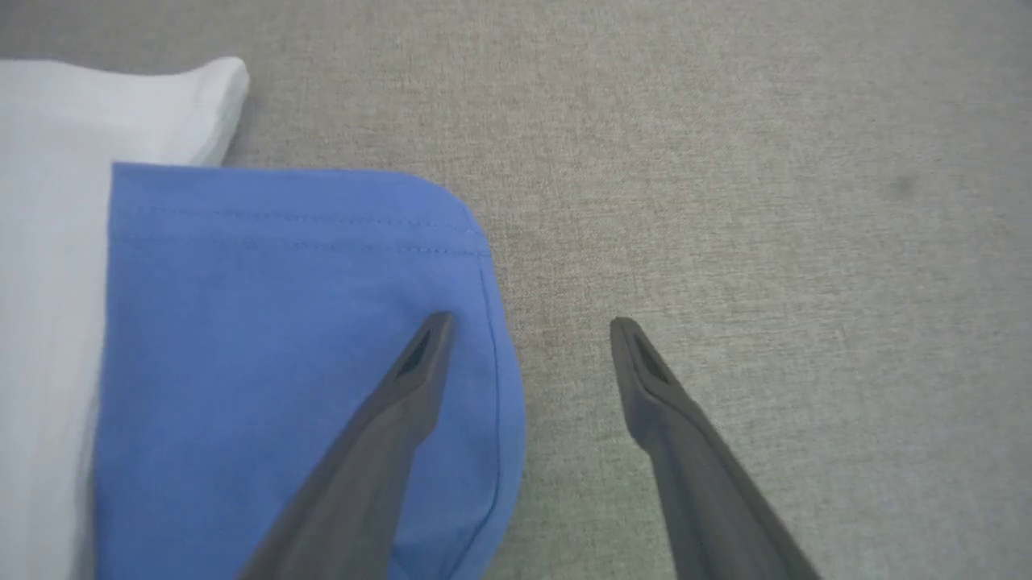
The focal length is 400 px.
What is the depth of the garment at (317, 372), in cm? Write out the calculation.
Real size ≈ 11.2 cm
Edge pixels: (103, 372), (518, 372)
Size in pixels = 518 - 103 = 415 px
Depth = focal length × real size / size in pixels = 400 × 11.2 / 415 = 10.8 cm
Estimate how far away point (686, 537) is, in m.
0.06
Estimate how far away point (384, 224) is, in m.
0.12
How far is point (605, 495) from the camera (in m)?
0.11
